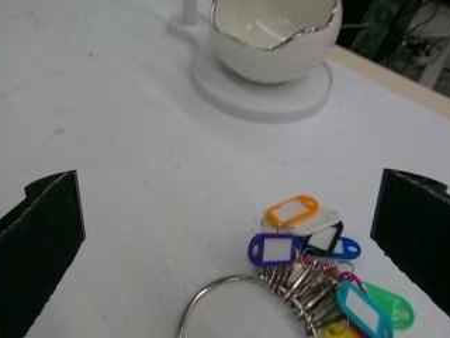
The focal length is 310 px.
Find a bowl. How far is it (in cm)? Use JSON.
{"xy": [273, 35], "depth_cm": 36.1}
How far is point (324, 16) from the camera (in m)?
0.30
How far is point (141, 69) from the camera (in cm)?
38.2
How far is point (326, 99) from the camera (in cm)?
34.0
